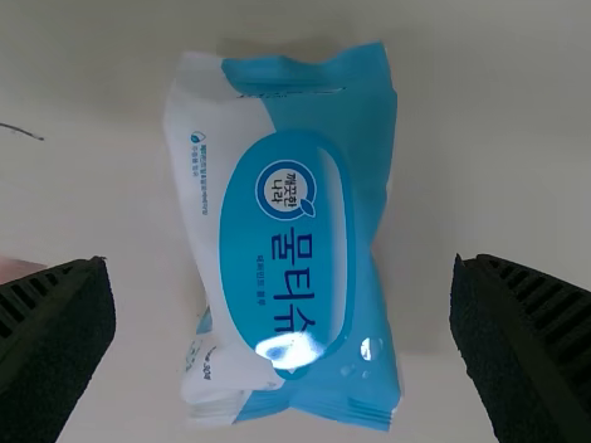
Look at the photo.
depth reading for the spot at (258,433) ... 238mm
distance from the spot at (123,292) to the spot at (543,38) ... 223mm
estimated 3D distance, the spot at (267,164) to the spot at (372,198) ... 38mm
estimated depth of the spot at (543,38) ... 218mm
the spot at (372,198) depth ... 170mm
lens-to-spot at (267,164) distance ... 165mm
